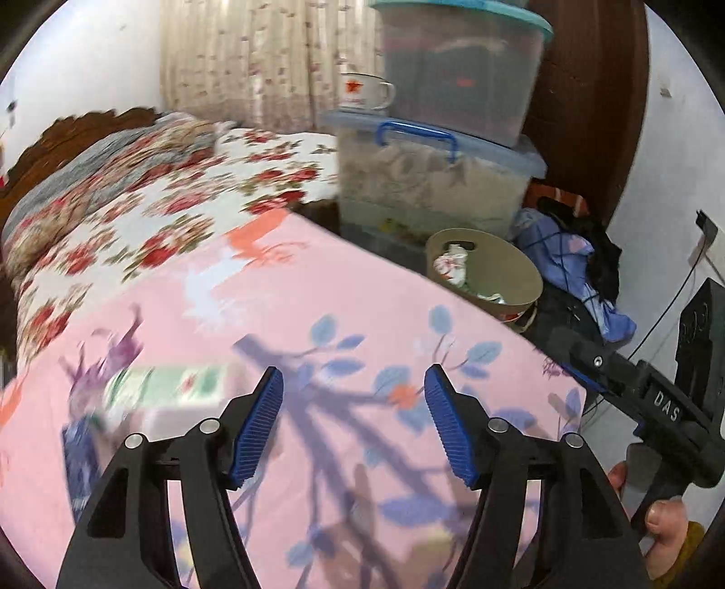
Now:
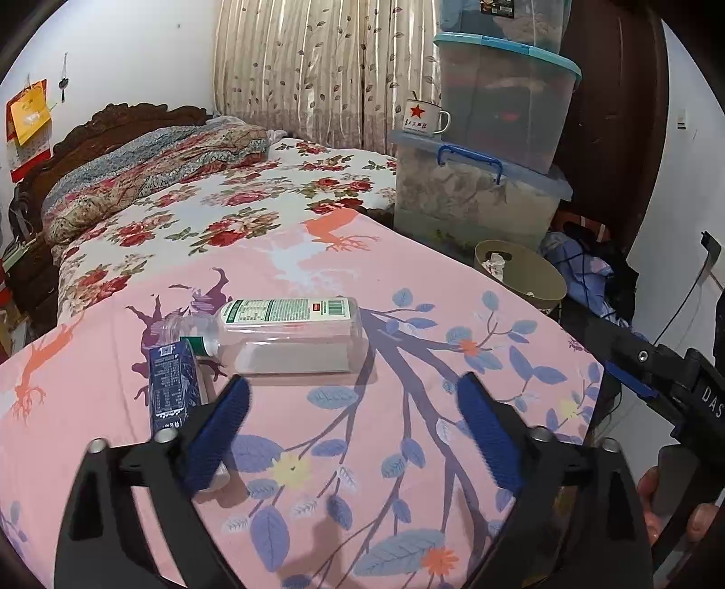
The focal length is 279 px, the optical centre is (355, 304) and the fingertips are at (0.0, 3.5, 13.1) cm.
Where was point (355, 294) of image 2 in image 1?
[265, 332]
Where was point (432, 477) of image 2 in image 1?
[346, 568]
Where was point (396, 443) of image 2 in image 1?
[302, 530]
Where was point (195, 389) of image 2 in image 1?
[96, 475]
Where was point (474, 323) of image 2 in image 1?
[415, 357]
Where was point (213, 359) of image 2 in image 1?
[116, 433]
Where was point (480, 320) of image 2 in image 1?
[423, 352]
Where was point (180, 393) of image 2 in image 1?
[84, 481]
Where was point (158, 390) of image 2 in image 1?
[69, 477]
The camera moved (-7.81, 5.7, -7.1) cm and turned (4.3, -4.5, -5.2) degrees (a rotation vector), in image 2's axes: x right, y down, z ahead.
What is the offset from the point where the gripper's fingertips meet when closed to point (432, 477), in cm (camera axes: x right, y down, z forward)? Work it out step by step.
Same point in image 1: (346, 568)
Lens distortion: too large to triangulate
Depth by eye: about 18.9 cm
Right of the camera: about 6.3 cm
Down from the camera: about 14.1 cm
From the fingertips = (right, down, depth) - fingertips = (6.3, 14.1, 18.9) - (0.0, 3.5, 13.1) = (6.3, 10.6, 5.8) cm
Between the fingers? no
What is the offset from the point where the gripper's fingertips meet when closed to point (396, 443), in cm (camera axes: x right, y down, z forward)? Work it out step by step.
Same point in image 1: (302, 530)
Lens distortion: too large to triangulate
Depth by eye: about 21.3 cm
Right of the camera: about 3.5 cm
Down from the camera: about 11.8 cm
From the fingertips = (right, down, depth) - fingertips = (3.5, 11.8, 21.3) - (0.0, 3.5, 13.1) = (3.5, 8.3, 8.2) cm
Between the fingers? no
